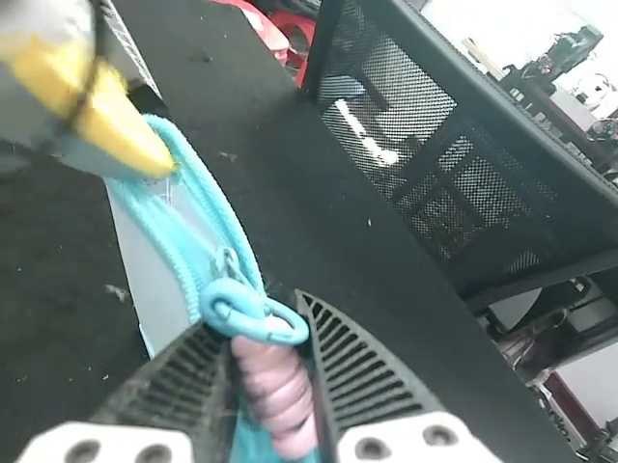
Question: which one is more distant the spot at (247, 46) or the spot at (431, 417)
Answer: The spot at (247, 46).

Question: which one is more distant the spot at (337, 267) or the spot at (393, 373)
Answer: The spot at (337, 267).

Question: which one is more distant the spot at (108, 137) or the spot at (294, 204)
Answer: The spot at (294, 204).

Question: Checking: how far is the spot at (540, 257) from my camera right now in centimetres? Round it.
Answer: 52 centimetres.

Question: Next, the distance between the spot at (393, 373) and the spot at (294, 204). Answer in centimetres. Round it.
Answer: 36 centimetres.

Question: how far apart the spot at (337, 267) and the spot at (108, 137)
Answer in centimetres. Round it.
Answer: 32 centimetres.

